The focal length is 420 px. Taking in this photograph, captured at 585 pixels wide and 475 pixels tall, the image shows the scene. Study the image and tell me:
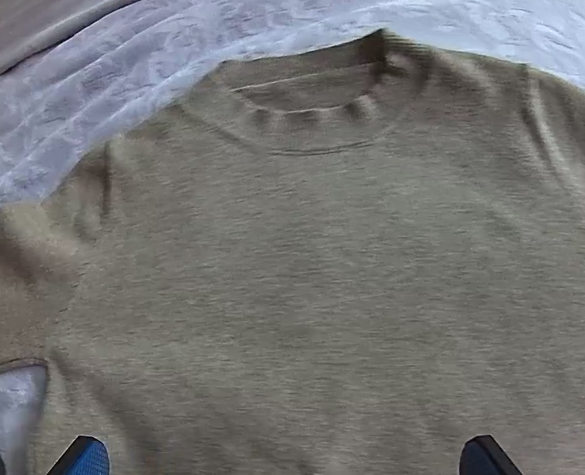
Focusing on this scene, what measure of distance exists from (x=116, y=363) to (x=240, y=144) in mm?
171

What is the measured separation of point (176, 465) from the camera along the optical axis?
0.21m

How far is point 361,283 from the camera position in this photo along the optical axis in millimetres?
238

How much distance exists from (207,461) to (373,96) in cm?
25.9

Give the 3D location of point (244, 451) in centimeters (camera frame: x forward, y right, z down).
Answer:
(20.2, -2.6, 11.4)

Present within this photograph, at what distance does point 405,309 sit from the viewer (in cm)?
22.7

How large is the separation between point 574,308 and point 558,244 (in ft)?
0.14

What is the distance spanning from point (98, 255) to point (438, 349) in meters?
0.24

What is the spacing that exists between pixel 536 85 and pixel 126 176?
0.31 m

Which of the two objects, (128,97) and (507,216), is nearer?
(507,216)

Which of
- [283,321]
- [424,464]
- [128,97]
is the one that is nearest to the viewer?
[424,464]

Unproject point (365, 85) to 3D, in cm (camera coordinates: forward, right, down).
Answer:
(28.2, 5.2, -11.0)

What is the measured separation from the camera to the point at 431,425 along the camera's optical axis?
0.630ft

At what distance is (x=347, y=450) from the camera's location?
0.19 meters

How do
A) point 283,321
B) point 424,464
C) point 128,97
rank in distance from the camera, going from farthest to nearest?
point 128,97 > point 283,321 > point 424,464

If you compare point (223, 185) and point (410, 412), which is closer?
point (410, 412)

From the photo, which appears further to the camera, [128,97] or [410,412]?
[128,97]

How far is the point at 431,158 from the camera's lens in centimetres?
26.6

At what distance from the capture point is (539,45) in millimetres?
284

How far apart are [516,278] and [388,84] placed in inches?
6.14

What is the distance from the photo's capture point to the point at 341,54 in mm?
289

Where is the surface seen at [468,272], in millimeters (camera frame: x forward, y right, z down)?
(229, 103, 18)

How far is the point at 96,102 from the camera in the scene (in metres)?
0.35
